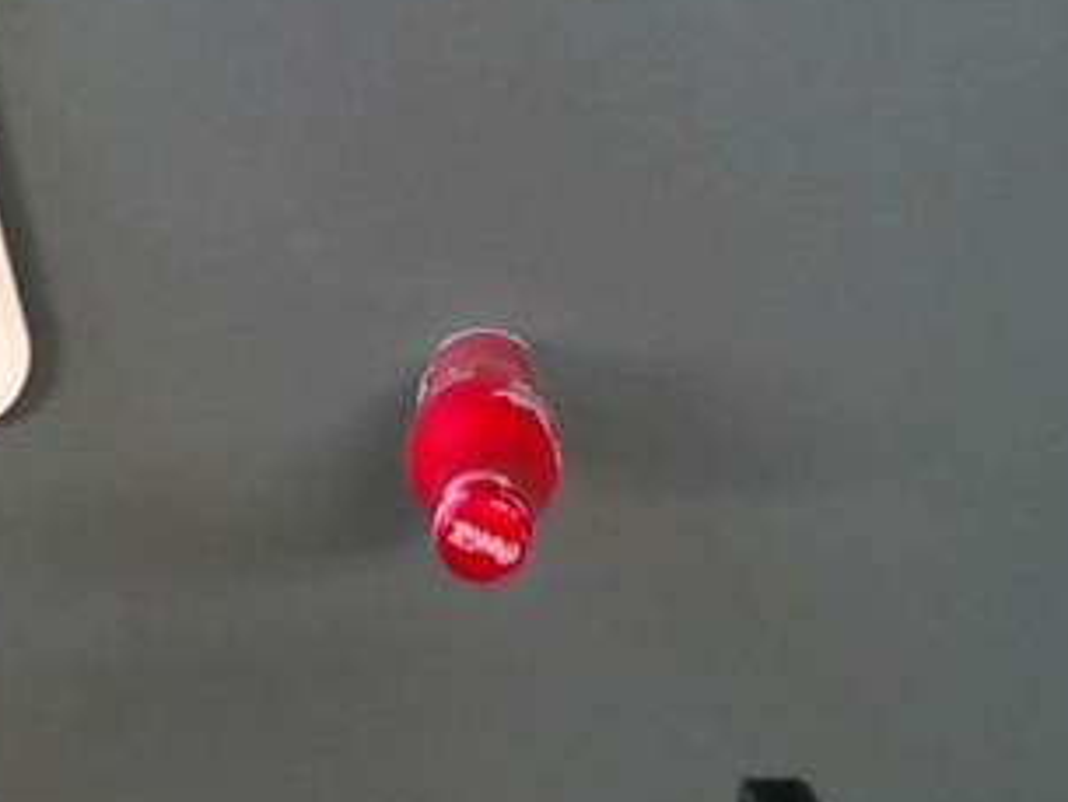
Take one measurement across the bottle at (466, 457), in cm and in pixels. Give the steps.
True size ≈ 4.7 cm
Opposite edges: (407, 457), (558, 457)
Size in the image = 558 - 407 = 151 px
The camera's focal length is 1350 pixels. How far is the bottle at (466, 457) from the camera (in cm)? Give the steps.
Distance from the camera = focal length · true size / size in the image = 1350 · 4.7 / 151 = 42.0 cm
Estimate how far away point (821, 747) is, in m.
0.57
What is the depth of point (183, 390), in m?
0.55
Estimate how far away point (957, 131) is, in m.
0.52
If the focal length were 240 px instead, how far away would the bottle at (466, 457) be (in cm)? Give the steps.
Distance from the camera = focal length · true size / size in the image = 240 · 4.7 / 151 = 7.5 cm
